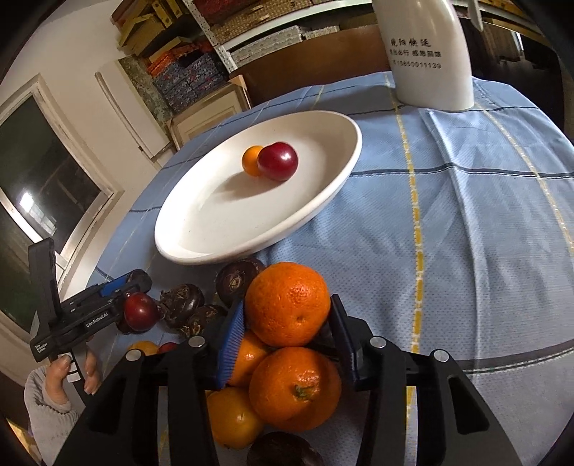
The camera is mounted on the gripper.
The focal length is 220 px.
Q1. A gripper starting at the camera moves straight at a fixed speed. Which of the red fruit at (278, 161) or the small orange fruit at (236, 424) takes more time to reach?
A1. the red fruit

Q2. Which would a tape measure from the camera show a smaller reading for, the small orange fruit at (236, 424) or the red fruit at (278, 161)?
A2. the small orange fruit

